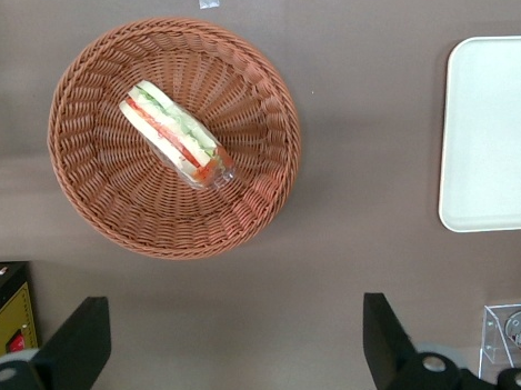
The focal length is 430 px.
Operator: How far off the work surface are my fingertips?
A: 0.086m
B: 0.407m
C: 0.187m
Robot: B
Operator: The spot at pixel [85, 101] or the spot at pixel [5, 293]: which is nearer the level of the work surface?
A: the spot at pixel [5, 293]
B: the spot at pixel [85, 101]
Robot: B
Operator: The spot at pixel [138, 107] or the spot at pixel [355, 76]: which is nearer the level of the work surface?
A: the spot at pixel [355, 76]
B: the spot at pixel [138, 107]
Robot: A
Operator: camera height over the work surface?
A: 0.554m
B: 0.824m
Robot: A
